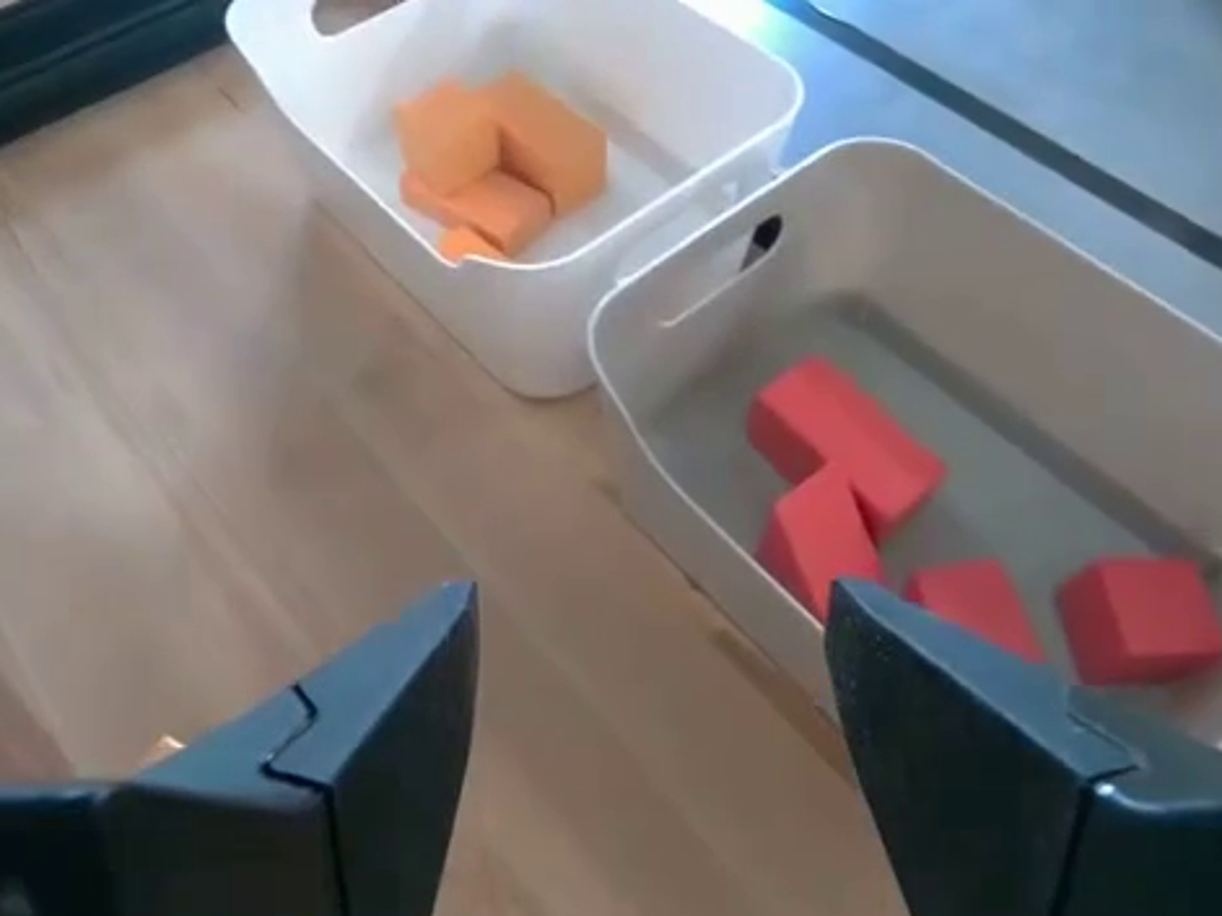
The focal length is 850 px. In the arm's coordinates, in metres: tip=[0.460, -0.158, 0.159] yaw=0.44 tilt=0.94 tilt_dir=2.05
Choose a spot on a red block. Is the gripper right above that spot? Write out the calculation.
Red block: pixel (1140, 613)
Spot straight below the gripper: (646, 841)
Error right in the picture ≈ 0.145 m
Error up in the picture ≈ 0.055 m
Picture right, in the arm's axes = (cos(yaw), sin(yaw)) = (cos(0.44), sin(0.44)) = (0.905, 0.426)
Picture up, in the arm's axes = (-sin(yaw), cos(yaw)) = (-0.426, 0.905)
Move = error right · picture right + error up · picture up = 0.145 · (0.905, 0.426) + 0.055 · (-0.426, 0.905) = (0.108, 0.112) m
New position = tip + move = (0.460, -0.158) + (0.108, 0.112) = (0.568, -0.046) m
Distance to move = √(0.108² + 0.112²) = 0.156 m
Lined up (within 0.02 m)? 0.156 ≥ 0.02, so no
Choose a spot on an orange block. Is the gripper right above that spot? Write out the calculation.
Orange block: pixel (551, 138)
Spot straight below the gripper: (646, 841)
Error right in the picture ≈ -0.032 m
Error up in the picture ≈ 0.268 m
Picture right, in the arm's axes = (cos(yaw), sin(yaw)) = (cos(0.44), sin(0.44)) = (0.905, 0.426)
Picture up, in the arm's axes = (-sin(yaw), cos(yaw)) = (-0.426, 0.905)
Move = error right · picture right + error up · picture up = -0.032 · (0.905, 0.426) + 0.268 · (-0.426, 0.905) = (-0.143, 0.229) m
New position = tip + move = (0.460, -0.158) + (-0.143, 0.229) = (0.317, 0.071) m
Distance to move = √((-0.143)² + 0.229²) = 0.270 m
Lined up (within 0.02 m)? 0.270 ≥ 0.02, so no
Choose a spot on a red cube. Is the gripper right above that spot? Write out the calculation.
Red cube: pixel (821, 424)
Spot straight below the gripper: (646, 841)
Error right in the picture ≈ 0.062 m
Error up in the picture ≈ 0.122 m
Picture right, in the arm's axes = (cos(yaw), sin(yaw)) = (cos(0.44), sin(0.44)) = (0.905, 0.426)
Picture up, in the arm's axes = (-sin(yaw), cos(yaw)) = (-0.426, 0.905)
Move = error right · picture right + error up · picture up = 0.062 · (0.905, 0.426) + 0.122 · (-0.426, 0.905) = (0.004, 0.137) m
New position = tip + move = (0.460, -0.158) + (0.004, 0.137) = (0.464, -0.021) m
Distance to move = √(0.004² + 0.137²) = 0.137 m
Lined up (within 0.02 m)? 0.137 ≥ 0.02, so no
